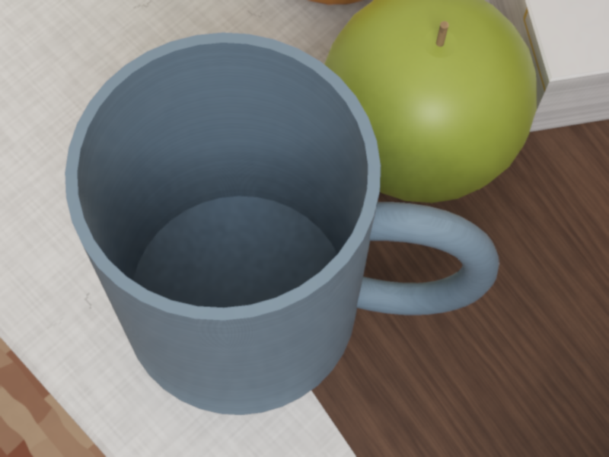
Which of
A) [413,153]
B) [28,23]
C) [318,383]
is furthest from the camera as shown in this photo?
[28,23]

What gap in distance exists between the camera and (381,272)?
37.3 centimetres

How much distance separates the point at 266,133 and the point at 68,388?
0.105 m

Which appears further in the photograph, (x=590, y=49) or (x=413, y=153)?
(x=590, y=49)

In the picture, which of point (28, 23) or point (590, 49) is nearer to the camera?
point (590, 49)

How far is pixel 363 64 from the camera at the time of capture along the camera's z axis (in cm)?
33.7

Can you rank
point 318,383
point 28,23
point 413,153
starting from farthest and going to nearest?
point 28,23
point 318,383
point 413,153

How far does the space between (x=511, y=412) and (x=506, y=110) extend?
0.096 meters

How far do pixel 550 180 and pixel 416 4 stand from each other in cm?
8.6

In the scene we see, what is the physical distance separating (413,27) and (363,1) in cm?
8.2

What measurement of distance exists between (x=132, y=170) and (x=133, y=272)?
2.10 inches

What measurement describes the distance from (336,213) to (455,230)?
2.69 inches

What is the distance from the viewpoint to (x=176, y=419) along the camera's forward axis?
1.164 ft

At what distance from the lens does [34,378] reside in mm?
1083

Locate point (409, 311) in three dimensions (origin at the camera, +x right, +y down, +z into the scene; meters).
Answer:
(0.032, 0.025, 0.340)

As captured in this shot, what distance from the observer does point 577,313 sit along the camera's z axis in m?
0.369

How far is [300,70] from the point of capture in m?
0.288

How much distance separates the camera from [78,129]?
10.88 inches

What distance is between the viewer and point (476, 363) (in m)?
0.362

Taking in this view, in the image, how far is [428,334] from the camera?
0.366m

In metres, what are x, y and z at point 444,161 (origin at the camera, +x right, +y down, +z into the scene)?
(0.042, -0.020, 0.336)

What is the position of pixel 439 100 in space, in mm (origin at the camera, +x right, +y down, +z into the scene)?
(40, -38, 329)
